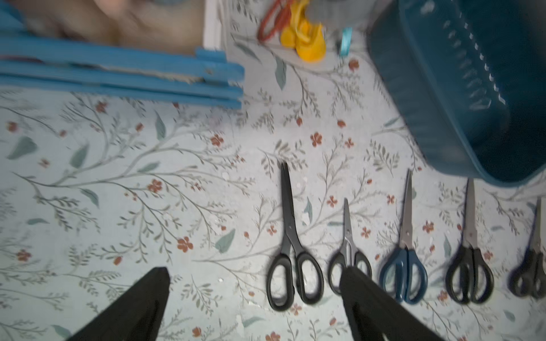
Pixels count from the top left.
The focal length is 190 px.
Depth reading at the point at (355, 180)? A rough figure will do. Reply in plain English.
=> About 25 cm.
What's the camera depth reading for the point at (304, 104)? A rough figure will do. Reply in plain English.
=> Roughly 24 cm from the viewpoint.
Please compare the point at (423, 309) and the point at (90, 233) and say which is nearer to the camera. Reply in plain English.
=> The point at (90, 233), I think.
